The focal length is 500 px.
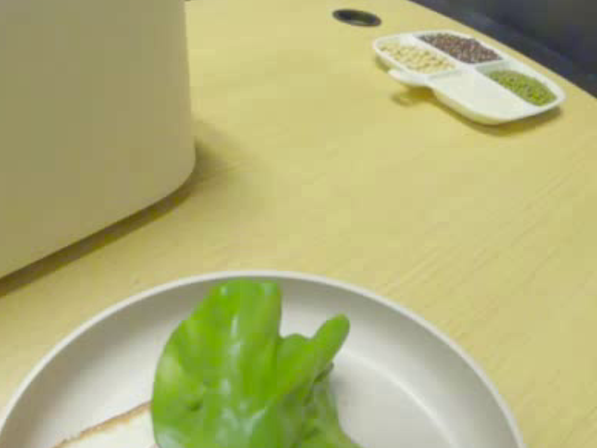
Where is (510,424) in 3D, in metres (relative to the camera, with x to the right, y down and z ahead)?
(0.083, 0.084, 0.166)

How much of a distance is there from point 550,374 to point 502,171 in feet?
0.569

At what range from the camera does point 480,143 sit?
0.362m

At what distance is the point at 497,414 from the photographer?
171mm

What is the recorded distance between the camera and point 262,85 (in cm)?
38.6

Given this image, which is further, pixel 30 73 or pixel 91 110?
pixel 91 110

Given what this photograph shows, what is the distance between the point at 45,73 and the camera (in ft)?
0.548

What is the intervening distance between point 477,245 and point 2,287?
0.265 meters

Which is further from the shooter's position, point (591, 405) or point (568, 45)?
point (568, 45)

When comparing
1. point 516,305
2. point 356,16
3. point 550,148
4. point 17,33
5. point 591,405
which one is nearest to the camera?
point 17,33

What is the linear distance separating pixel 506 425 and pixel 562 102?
401mm

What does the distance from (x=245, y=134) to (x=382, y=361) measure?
0.662ft

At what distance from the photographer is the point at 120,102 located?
0.203 m

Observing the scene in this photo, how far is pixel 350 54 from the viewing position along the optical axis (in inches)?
17.60

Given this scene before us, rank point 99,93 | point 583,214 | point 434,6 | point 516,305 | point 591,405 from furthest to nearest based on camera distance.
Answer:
point 434,6 > point 583,214 > point 516,305 > point 591,405 > point 99,93

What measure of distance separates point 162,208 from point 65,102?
105 millimetres

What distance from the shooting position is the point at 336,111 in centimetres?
36.8

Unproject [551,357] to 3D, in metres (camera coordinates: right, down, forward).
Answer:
(0.135, 0.075, 0.232)

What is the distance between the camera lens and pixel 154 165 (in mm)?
243

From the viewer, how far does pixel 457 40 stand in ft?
1.555

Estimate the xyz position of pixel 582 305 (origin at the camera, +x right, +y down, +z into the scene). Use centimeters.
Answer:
(16.8, 4.9, 25.9)

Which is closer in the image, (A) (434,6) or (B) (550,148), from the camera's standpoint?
(B) (550,148)

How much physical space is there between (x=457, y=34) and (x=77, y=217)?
444mm
